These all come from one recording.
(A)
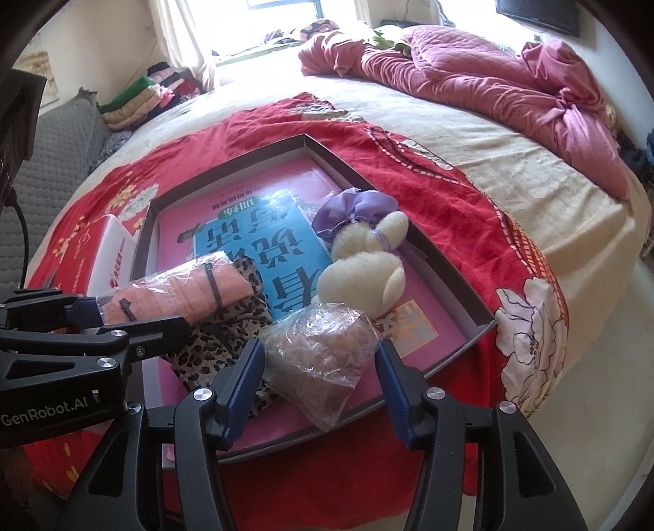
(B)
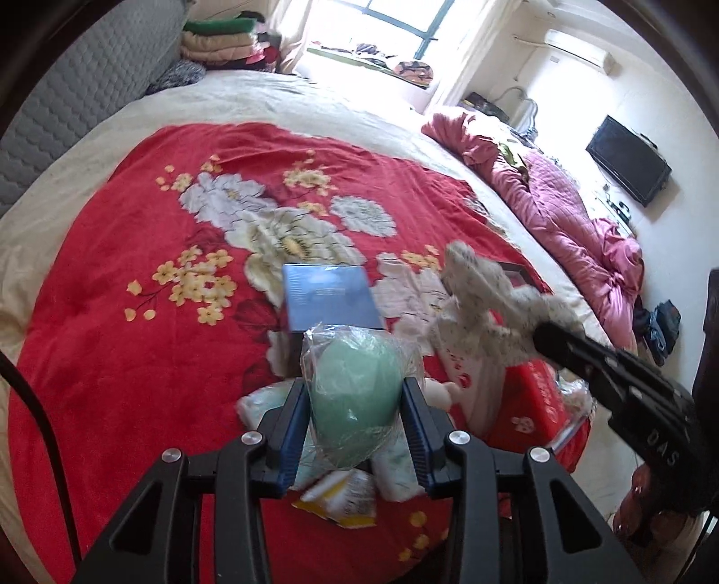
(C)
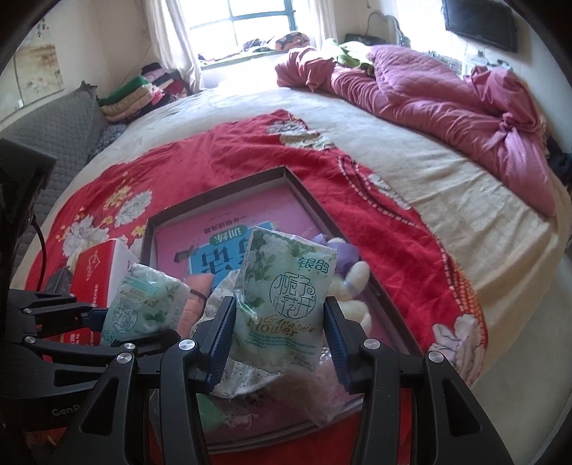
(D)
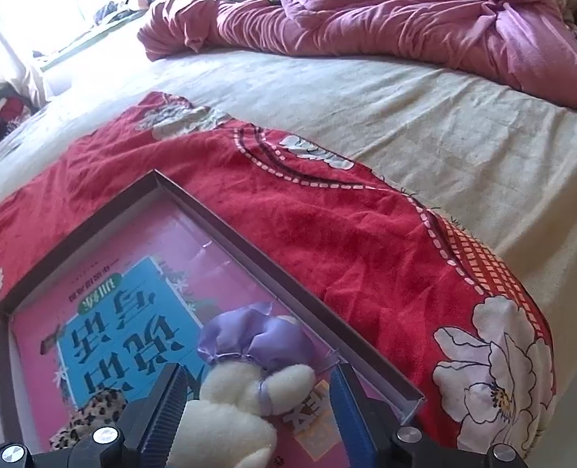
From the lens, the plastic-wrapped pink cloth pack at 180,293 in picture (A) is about 13.6cm away.
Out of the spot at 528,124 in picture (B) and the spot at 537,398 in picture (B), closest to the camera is the spot at 537,398 in picture (B).
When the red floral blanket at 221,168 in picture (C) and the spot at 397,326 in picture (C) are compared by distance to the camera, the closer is the spot at 397,326 in picture (C).
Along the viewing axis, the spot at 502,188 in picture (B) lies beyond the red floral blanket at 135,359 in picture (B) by 66.3cm.
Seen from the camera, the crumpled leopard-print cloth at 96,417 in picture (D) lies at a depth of 14.2cm.
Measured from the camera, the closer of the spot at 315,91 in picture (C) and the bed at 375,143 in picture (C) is the bed at 375,143 in picture (C).
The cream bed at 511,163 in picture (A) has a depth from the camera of 25.5cm.
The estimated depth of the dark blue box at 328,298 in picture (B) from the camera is 22.0cm.
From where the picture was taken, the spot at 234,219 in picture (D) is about 26.7cm away.
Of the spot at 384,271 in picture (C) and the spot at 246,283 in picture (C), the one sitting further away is the spot at 384,271 in picture (C).
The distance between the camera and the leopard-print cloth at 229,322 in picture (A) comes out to 15.2cm.
